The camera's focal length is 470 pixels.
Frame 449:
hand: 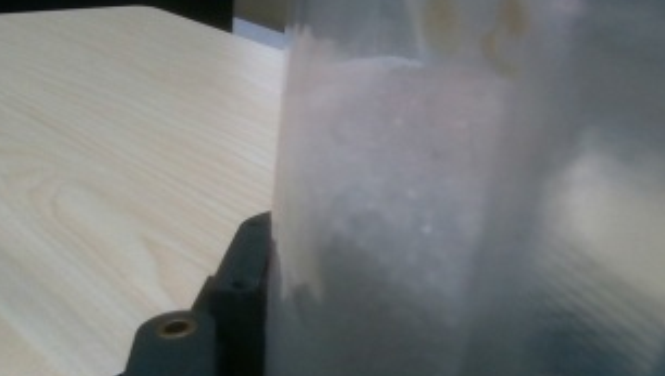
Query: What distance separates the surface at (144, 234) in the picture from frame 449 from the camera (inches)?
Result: Around 9.5 inches.
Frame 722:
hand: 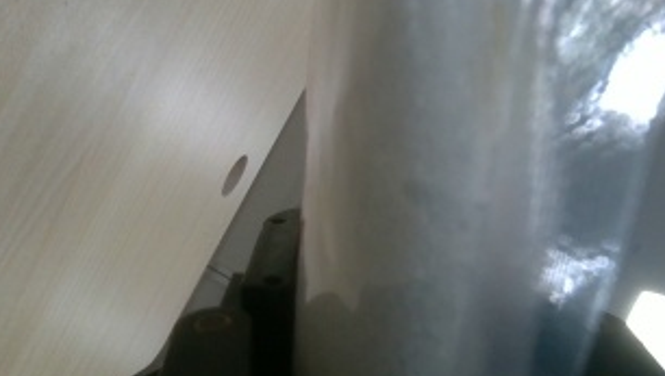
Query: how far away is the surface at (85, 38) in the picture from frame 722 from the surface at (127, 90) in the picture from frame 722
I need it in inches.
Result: Around 2.1 inches.
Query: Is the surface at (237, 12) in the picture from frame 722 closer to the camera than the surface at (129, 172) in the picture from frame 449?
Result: No.
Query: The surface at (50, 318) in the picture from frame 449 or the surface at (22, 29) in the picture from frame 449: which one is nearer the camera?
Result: The surface at (50, 318) in the picture from frame 449.
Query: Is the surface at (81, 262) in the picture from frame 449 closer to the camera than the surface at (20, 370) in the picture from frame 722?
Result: Yes.
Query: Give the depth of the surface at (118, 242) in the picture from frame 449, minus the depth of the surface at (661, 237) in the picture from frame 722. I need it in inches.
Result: -104.2 inches.
